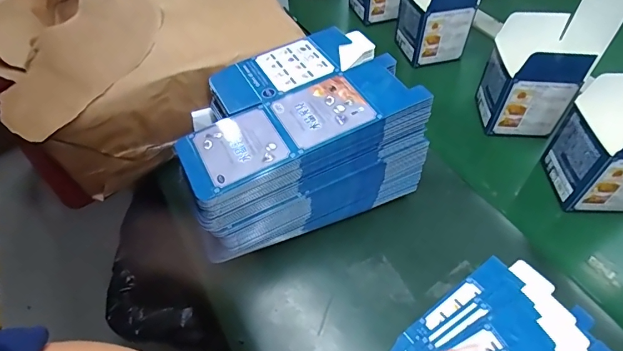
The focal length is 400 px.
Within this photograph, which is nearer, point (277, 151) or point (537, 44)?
point (277, 151)

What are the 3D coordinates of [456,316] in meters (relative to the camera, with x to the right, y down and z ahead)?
(0.136, 0.132, 0.379)

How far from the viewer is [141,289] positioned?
633mm

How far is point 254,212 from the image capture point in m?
0.38

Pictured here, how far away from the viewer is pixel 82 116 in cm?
41.6

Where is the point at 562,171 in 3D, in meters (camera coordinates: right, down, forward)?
(0.282, -0.004, 0.453)

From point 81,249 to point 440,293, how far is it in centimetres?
136.1

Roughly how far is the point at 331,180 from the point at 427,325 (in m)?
0.16

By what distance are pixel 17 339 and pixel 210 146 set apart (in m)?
0.20

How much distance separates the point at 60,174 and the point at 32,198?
11.8 cm

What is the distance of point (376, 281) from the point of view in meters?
0.41

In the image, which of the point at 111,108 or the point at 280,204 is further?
the point at 111,108

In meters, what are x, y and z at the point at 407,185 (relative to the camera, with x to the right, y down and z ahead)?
(0.109, 0.012, 0.455)

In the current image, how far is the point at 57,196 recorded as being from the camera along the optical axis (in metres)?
1.39

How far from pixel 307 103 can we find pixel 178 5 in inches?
11.49

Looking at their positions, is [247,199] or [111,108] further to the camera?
[111,108]

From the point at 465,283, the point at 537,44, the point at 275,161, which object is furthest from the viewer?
the point at 537,44

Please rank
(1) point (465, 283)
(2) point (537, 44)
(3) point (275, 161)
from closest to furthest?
(3) point (275, 161) < (1) point (465, 283) < (2) point (537, 44)

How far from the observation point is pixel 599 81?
41.3cm

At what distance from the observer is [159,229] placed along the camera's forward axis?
67.4 cm

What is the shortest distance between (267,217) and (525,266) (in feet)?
0.87

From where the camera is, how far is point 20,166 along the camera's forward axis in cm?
144.5

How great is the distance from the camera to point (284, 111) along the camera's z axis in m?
0.39
